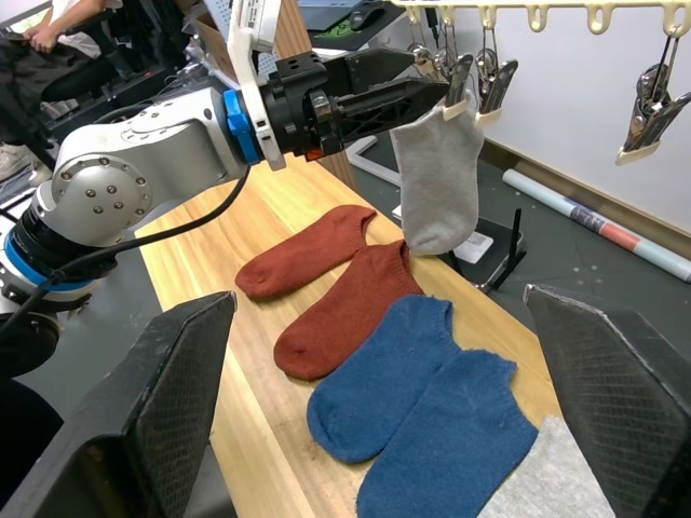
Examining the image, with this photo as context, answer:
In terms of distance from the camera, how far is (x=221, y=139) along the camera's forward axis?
10.26 inches

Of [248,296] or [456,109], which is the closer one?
[456,109]

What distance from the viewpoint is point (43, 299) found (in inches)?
11.18

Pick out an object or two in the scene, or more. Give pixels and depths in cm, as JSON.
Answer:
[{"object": "hanging grey sock", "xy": [435, 183], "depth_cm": 39.7}, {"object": "metal clip", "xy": [458, 86], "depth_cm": 29.4}, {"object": "rust-red sock", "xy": [305, 251], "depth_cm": 51.9}]

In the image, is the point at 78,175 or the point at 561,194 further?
the point at 561,194

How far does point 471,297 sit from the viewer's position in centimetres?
41.6

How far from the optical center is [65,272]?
0.898ft

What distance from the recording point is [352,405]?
362 mm

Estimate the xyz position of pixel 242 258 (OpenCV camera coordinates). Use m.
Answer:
(-0.140, 0.002, 0.559)

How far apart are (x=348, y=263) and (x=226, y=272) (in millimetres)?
168

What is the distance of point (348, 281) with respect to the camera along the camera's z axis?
467mm

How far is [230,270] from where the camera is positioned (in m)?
0.550

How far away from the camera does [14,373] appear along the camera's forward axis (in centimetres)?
30.0

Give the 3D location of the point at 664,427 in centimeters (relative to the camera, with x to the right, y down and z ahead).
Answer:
(4.6, 2.5, 6.1)

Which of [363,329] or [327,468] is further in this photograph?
[363,329]

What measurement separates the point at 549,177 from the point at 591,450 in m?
1.307

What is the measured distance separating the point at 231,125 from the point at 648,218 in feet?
3.618

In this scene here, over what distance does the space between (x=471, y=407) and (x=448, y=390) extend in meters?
0.022
